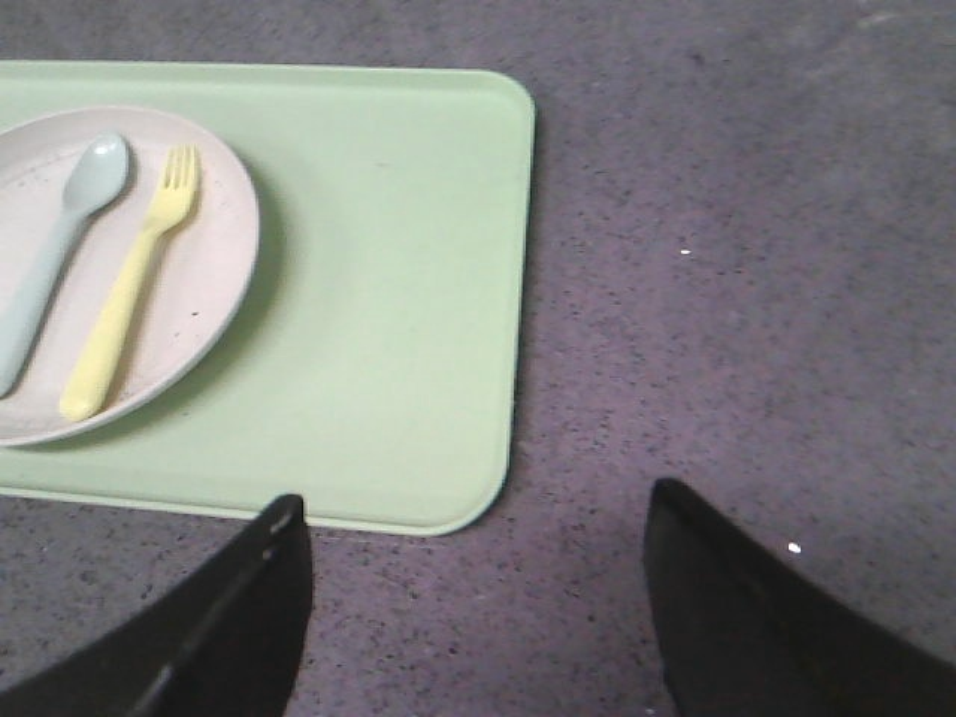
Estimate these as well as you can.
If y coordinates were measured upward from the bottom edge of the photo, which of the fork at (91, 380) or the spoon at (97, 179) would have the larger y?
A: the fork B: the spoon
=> B
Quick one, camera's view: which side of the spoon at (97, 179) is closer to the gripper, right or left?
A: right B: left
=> A
